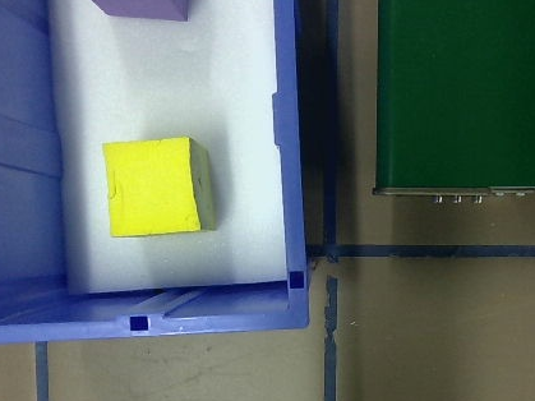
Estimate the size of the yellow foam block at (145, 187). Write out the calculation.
Real size ~ 7.1 cm
Edge pixels: (109, 191), (210, 182)
Size in the image = sqrt((210 - 109)**2 + (191 - 182)**2) = 101 px
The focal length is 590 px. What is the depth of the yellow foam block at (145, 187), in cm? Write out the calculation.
Depth = focal length * real size / size in the image = 590 * 7.1 / 101 = 41.5 cm
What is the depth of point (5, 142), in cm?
37.7
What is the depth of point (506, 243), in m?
0.489
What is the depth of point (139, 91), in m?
0.447
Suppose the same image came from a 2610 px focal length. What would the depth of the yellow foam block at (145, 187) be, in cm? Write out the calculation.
Depth = focal length * real size / size in the image = 2610 * 7.1 / 101 = 183.5 cm
